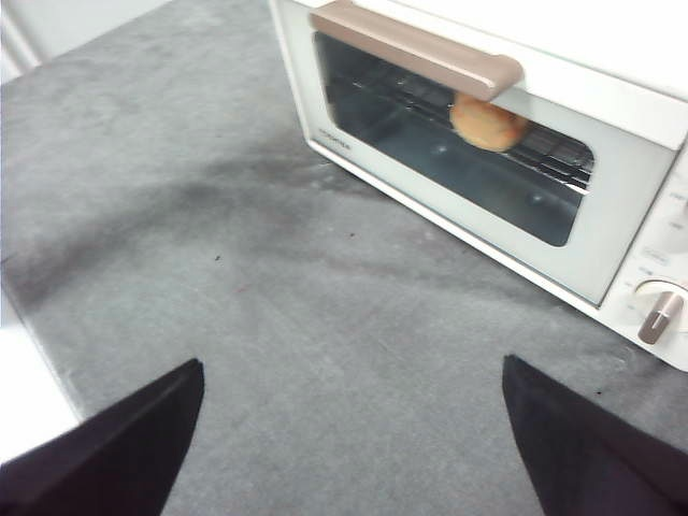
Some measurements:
measured depth of the spot at pixel [640, 300] - 29 cm.
depth to the spot at pixel [283, 128] - 54 cm.
camera-nearest of the spot at pixel [241, 493] and the spot at pixel [491, 166] - The spot at pixel [241, 493].
